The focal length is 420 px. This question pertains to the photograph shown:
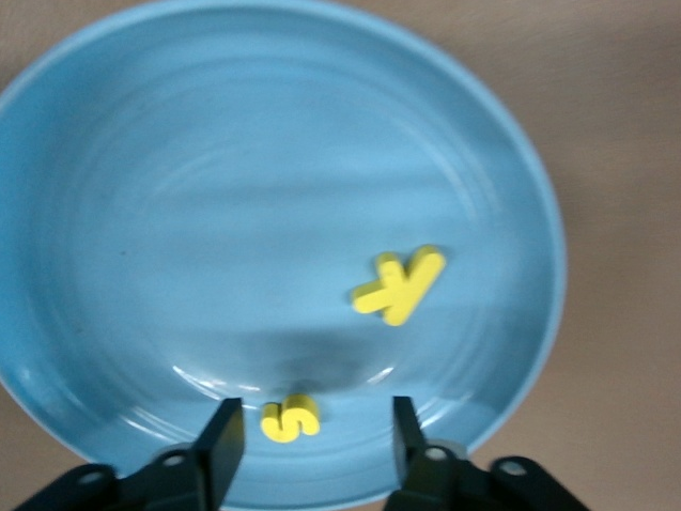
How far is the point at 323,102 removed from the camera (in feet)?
0.422

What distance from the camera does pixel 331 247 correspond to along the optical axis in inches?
5.97

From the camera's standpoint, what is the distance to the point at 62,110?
0.118m

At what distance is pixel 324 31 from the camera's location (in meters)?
0.108

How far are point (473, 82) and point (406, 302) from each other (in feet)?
0.255

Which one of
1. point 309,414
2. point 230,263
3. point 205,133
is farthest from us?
point 309,414

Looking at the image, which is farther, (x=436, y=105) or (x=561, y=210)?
(x=561, y=210)

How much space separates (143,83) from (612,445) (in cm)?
26.0

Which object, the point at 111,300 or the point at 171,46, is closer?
the point at 171,46

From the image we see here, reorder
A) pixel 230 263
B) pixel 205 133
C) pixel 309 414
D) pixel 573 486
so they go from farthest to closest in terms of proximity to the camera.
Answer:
pixel 573 486, pixel 309 414, pixel 230 263, pixel 205 133

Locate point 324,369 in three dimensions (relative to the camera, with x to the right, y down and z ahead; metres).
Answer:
(-0.007, 0.048, 0.175)

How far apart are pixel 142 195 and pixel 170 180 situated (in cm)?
1.1

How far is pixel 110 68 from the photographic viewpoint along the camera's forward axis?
0.373 ft

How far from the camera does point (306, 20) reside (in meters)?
0.105

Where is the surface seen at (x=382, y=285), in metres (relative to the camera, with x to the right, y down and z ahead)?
(0.015, 0.011, 0.153)

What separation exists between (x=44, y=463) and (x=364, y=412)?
0.512 feet

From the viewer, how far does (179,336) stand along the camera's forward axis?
0.166 metres

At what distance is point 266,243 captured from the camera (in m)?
0.150

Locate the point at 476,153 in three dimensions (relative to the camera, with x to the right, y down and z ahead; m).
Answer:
(0.043, -0.032, 0.131)

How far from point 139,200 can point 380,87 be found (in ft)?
0.289

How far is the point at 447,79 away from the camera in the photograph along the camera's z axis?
111 mm

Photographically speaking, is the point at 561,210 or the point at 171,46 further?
the point at 561,210

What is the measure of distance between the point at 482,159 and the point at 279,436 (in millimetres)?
141
